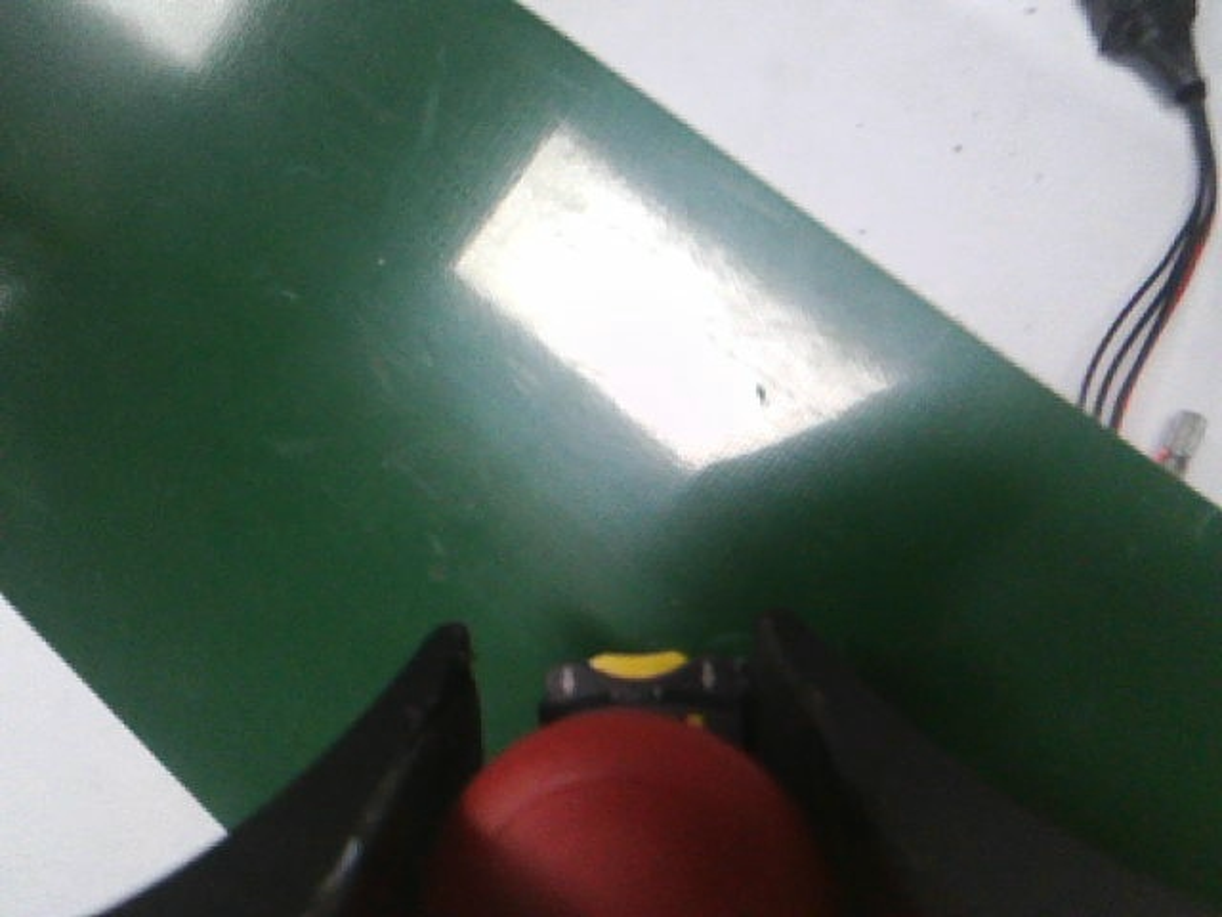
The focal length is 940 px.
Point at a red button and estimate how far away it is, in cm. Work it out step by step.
Position in the image: (631, 824)
Edge pixels: (457, 811), (797, 811)
Apparent span = 797 − 457 = 340 px
Real span ≈ 3.2 cm
Distance = focal length × real span / apparent span = 940 × 3.2 / 340 = 8.8 cm
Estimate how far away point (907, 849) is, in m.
0.067
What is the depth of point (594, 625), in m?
0.160
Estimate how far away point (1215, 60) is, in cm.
21.2
